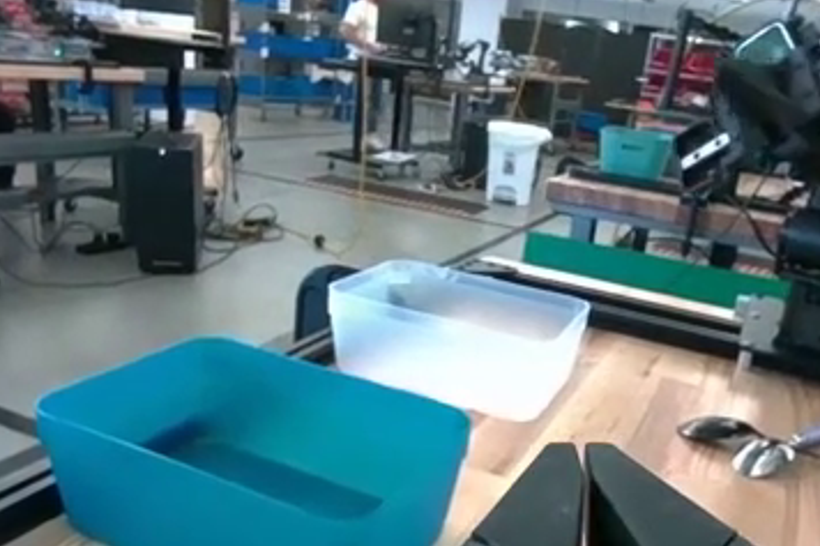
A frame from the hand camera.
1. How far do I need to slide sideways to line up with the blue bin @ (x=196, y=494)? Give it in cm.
14.9cm left
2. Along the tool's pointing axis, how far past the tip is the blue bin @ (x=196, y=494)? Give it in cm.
18.5cm
